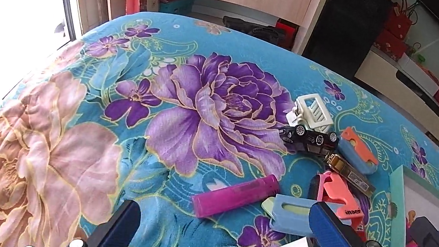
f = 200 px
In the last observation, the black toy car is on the right.
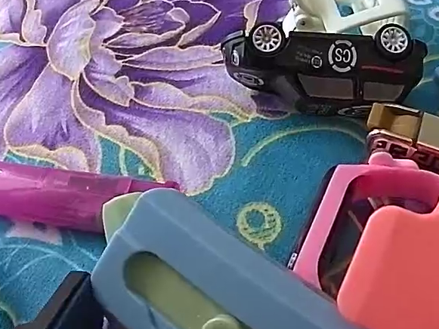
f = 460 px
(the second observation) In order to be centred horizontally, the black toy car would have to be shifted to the left.
